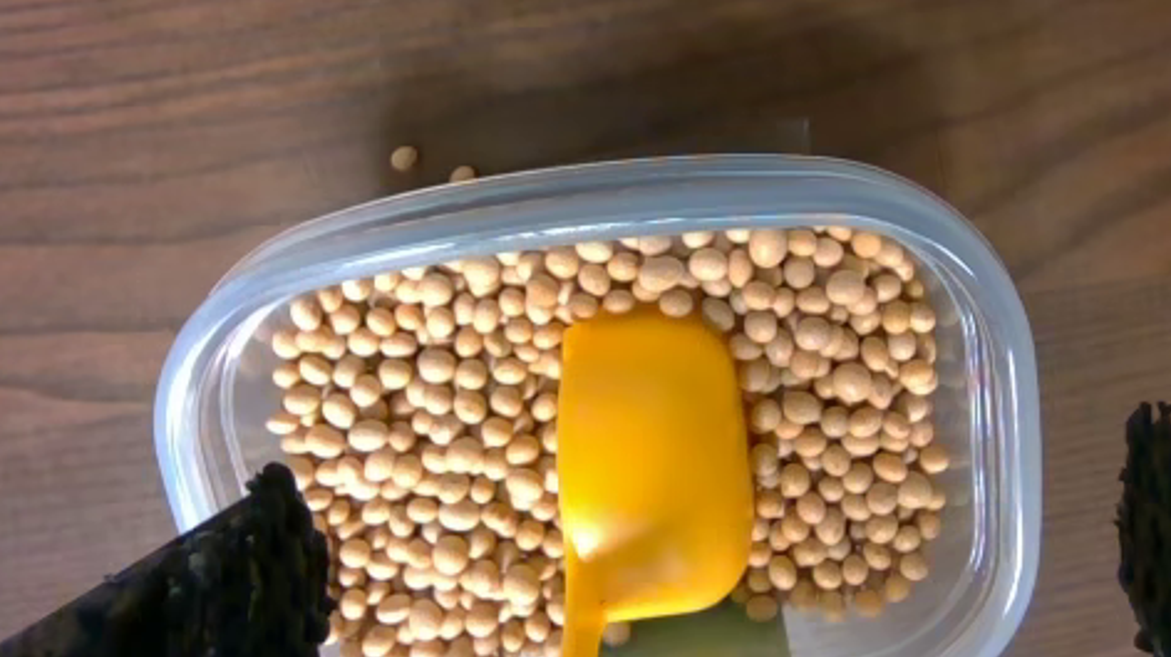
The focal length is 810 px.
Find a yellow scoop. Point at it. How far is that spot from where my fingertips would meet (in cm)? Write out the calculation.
Where the fingertips would meet: pixel (688, 526), depth ≈ 9.5 cm
Yellow scoop: pixel (656, 474), depth ≈ 15.1 cm
Ahead = object depth − fingertip depth = 15.1 − 9.5 = 5.6 cm
Right of the fingertips ≈ -0.6 cm
Down from the fingertips ≈ 1.1 cm
Total distance = √(ahead² + right² + down²) = √(5.6² + (-0.6)² + 1.1²) = 5.7 cm
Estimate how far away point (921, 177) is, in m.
0.209
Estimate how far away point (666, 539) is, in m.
0.152
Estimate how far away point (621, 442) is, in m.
0.151
